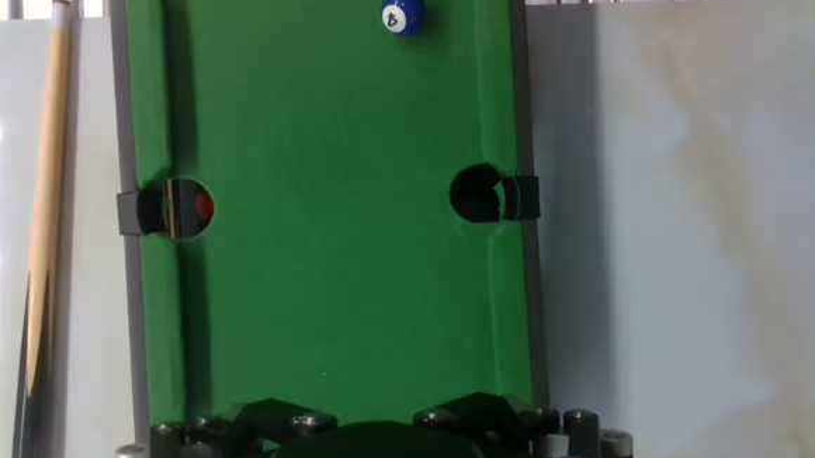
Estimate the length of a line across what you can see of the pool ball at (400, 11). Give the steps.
True span ~ 2.4 cm
Edges: (382, 11), (425, 11)
Span in the image = 425 - 382 = 43 px
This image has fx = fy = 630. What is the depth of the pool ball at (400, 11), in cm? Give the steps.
Distance from the camera = focal length * true span / span in the image = 630 * 2.4 / 43 = 35.2 cm
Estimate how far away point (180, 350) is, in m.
0.353
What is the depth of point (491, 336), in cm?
36.5
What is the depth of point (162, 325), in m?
0.350
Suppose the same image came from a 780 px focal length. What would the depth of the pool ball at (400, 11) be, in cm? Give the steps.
Distance from the camera = focal length * true span / span in the image = 780 * 2.4 / 43 = 43.5 cm
